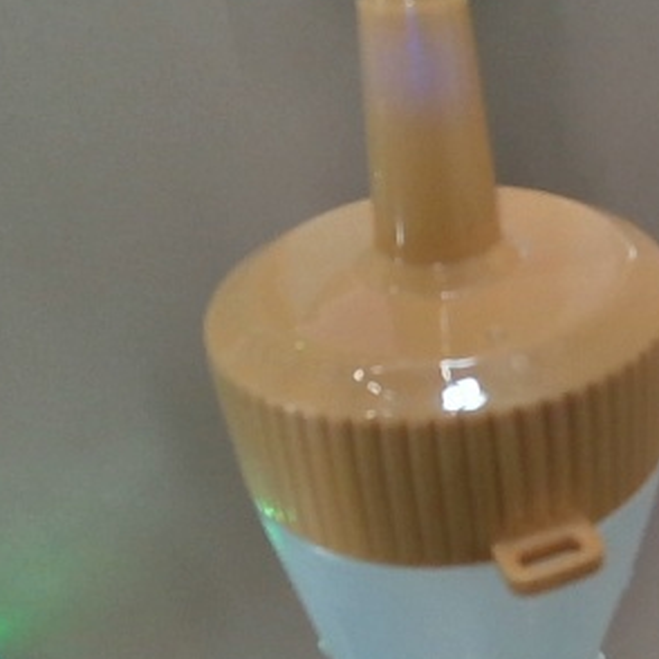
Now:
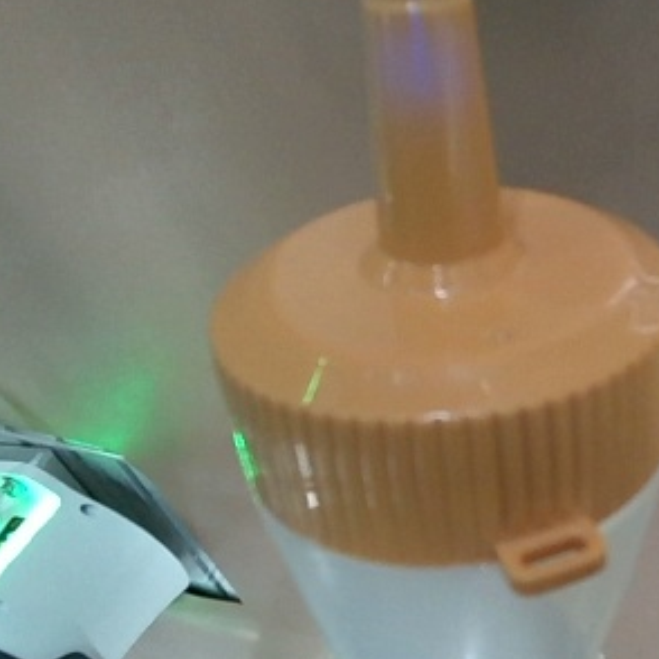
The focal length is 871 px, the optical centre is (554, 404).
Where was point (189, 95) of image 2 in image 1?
[146, 192]
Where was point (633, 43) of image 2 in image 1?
[536, 121]
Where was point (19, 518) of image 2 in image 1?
out of view
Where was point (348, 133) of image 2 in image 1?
[285, 222]
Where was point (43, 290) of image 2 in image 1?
out of view
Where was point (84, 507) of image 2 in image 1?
out of view
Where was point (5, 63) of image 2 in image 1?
out of view
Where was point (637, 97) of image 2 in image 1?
[541, 171]
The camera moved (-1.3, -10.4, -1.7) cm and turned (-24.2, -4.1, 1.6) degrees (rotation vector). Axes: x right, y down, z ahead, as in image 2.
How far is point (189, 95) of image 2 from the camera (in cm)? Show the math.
Match in image 1: (146, 192)
Lens distortion: small
Corrected for the turn = (146, 192) rotated by (24.2, 4.1, -1.6) degrees = (128, -242)
Parallax in y = -242 - 95 = -337 px
Pixels from centre = -242 - 404 = -646 px
Depth = (focal length × move down - pixels from centre × move ahead) / parallax = (871 × (-10.4) - (-646) × (-1.7)) / (-337) = (-9058.4 - 1098.2) / (-337) = -10156.6 / (-337) = 30.1 cm
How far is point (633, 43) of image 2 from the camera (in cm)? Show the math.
Match in image 1: (536, 121)
Lens distortion: small
Corrected for the turn = (536, 121) rotated by (24.2, 4.1, -1.6) degrees = (587, -386)
Parallax in y = -386 - 43 = -429 px
Pixels from centre = -386 - 404 = -790 px
Depth = (focal length × move down - pixels from centre × move ahead) / parallax = (871 × (-10.4) - (-790) × (-1.7)) / (-429) = (-9058.4 - 1343) / (-429) = -10401.4 / (-429) = 24.2 cm
